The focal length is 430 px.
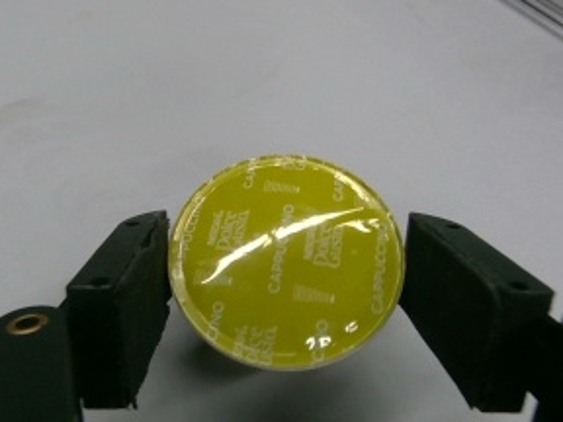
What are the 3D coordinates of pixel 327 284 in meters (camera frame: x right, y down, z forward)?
(0.009, 0.015, 0.090)

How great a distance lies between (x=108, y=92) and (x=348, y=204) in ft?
0.601

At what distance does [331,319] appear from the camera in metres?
0.088

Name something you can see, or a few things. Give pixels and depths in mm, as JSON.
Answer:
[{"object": "coffee capsule", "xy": [286, 260], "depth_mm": 91}]

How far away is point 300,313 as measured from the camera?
87 millimetres

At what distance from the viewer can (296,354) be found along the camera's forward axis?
84 millimetres

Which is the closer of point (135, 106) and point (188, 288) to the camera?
point (188, 288)

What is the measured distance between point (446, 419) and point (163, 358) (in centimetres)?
10.2

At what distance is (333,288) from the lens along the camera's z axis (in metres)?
0.090

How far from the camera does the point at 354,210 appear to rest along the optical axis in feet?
0.320

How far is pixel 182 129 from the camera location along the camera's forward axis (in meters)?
0.227

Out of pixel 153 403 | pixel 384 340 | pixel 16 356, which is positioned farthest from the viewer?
pixel 384 340

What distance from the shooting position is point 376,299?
0.091 metres

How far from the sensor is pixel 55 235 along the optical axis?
0.491 feet

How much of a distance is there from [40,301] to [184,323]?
0.047 meters

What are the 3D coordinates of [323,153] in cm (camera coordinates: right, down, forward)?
(2.3, -3.3, 24.4)

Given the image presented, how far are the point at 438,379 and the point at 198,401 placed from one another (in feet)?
0.307

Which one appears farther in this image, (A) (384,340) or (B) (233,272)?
(A) (384,340)
